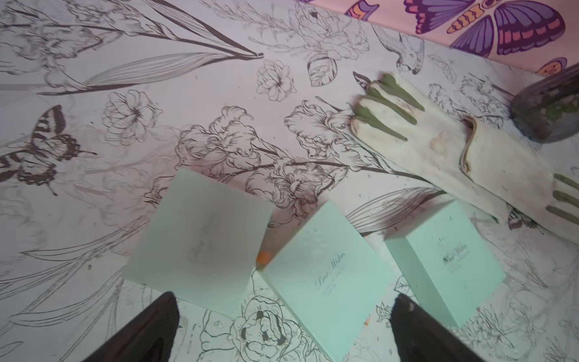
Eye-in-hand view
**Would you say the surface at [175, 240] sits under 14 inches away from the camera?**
yes

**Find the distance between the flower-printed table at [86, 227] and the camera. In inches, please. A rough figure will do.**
7 inches

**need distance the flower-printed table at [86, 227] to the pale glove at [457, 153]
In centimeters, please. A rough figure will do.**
46 centimeters

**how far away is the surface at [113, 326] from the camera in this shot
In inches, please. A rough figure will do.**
7 inches

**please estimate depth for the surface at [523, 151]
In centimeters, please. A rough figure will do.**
36 centimeters

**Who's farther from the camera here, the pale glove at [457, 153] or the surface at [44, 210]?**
the pale glove at [457, 153]

